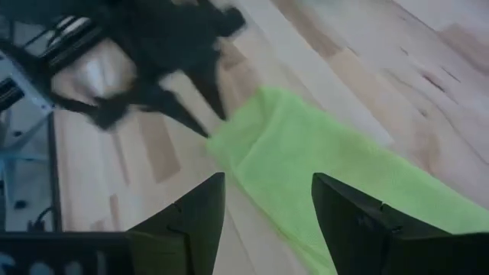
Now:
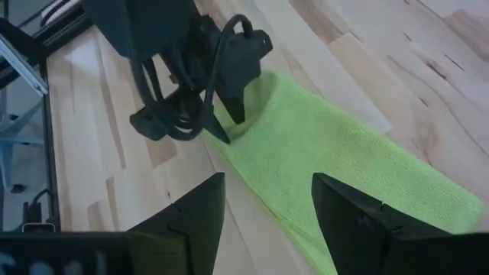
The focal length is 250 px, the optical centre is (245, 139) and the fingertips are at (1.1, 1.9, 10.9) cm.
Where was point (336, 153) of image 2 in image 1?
[340, 165]
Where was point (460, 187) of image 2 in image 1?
[464, 198]
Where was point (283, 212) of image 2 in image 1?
[292, 231]
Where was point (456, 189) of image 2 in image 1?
[460, 199]
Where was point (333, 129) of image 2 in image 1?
[336, 142]
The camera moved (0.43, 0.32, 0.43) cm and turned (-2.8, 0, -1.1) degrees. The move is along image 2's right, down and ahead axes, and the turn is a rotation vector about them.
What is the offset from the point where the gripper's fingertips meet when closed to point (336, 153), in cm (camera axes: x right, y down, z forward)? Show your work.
Match in image 1: (340, 165)
Lens distortion: small
Without the rotation = (340, 165) rotated by (2.8, 0, 1.1) degrees = (339, 155)
Disparity in x = 339 - 336 = 3 px, too small to triangulate
Estimated depth ≈ 29.9 cm
Right of the camera = (x - centre x) × depth / focal length = (336 - 245) × 29.9 / 250 = 10.9 cm
Down from the camera = (y - centre y) × depth / focal length = (153 - 139) × 29.9 / 250 = 1.7 cm
Offset = (right, down, depth) - fingertips = (10.9, 1.7, 29.9) - (1.1, 1.9, 10.9) = (9.8, -0.2, 19.0) cm
Between the fingers? no
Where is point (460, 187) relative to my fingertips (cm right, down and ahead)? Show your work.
Match in image 1: (464, 198)
Lens distortion: small
Without the rotation = (464, 198) rotated by (2.8, 0, 1.1) degrees = (461, 189)
Disparity in y = 189 - 187 = 2 px, too small to triangulate
Estimated depth ≈ 24.9 cm
Right of the camera ≈ 21.7 cm
Down from the camera ≈ 4.8 cm
Offset = (right, down, depth) - fingertips = (21.7, 4.8, 24.9) - (1.1, 1.9, 10.9) = (20.6, 2.9, 14.0) cm
Between the fingers? no
